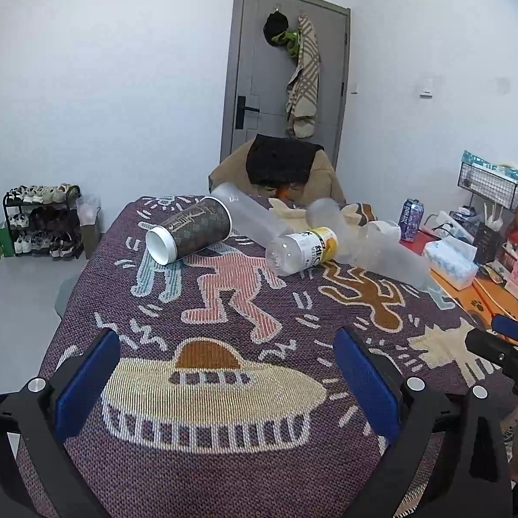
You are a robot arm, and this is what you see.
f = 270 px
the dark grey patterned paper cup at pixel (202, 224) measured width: 7.0 centimetres
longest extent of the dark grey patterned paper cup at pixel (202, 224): 15.1 centimetres
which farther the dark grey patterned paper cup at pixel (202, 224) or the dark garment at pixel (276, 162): The dark garment
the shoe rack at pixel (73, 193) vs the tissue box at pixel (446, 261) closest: The tissue box
